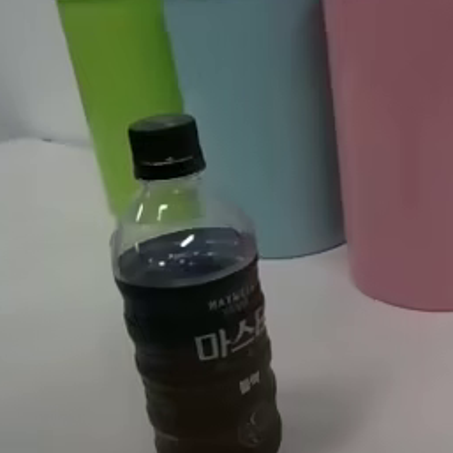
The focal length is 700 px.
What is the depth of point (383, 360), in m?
0.45
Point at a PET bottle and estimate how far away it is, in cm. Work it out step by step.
Pixel: (200, 316)
Edge pixels: (123, 319), (260, 285)
Span in pixels = √((260 - 123)² + (319 - 285)²) = 141 px
Real span ≈ 6.5 cm
Distance = focal length × real span / span in pixels = 700 × 6.5 / 141 = 32.3 cm
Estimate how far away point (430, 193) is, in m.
0.45
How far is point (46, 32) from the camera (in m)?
0.95
